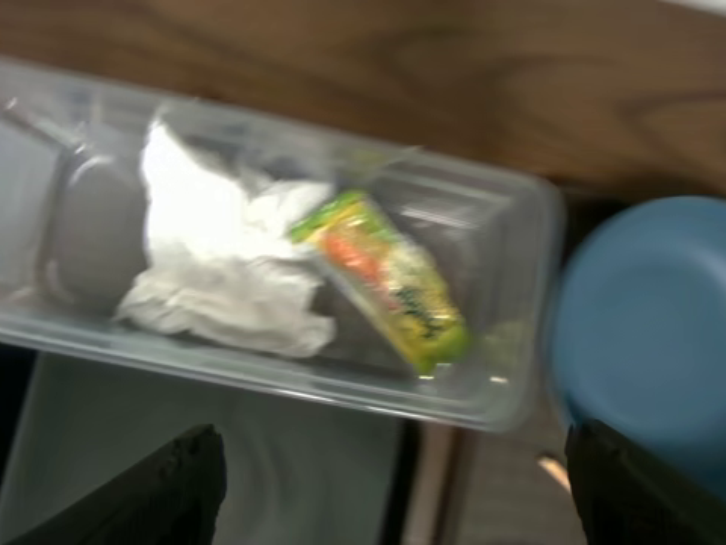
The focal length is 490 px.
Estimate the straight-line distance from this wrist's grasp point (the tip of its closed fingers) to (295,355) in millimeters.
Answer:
231

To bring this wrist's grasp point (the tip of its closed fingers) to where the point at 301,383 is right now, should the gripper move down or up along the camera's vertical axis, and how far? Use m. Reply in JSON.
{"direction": "down", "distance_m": 0.024}

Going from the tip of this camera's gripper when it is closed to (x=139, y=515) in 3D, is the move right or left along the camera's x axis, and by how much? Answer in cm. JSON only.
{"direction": "left", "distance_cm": 3.6}

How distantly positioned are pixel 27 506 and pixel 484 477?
30.2 cm

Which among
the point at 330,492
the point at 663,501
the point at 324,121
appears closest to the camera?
the point at 663,501

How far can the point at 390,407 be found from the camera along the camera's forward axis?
243 mm

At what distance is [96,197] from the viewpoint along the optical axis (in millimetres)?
346

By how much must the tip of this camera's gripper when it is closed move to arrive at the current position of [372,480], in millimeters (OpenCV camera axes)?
(2, 108, 239)

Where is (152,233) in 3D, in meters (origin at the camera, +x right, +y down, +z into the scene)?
(-0.135, -0.025, 0.324)

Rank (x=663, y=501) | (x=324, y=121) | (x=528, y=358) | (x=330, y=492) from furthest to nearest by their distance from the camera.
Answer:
(x=324, y=121) > (x=330, y=492) > (x=528, y=358) > (x=663, y=501)

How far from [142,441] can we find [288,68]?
279 millimetres

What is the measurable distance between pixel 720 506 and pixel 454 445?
29.5cm

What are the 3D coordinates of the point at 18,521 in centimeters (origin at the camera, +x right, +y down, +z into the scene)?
(-22.1, 16.1, 32.7)

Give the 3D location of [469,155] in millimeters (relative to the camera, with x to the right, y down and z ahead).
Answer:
(80, -87, 362)

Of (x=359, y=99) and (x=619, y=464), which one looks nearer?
(x=619, y=464)

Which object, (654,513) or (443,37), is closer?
(654,513)

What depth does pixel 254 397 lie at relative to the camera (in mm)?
337

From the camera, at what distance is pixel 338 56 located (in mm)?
367

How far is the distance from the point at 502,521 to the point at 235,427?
0.641ft

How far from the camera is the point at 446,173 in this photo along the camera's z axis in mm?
256

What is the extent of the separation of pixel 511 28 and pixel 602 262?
0.635ft

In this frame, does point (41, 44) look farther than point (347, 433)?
Yes

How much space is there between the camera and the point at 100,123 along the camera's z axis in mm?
296

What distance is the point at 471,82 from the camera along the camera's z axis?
1.207 ft

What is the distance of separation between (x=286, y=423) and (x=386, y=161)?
0.189 m

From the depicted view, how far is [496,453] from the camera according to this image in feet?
1.110

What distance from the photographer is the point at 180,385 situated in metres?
0.338
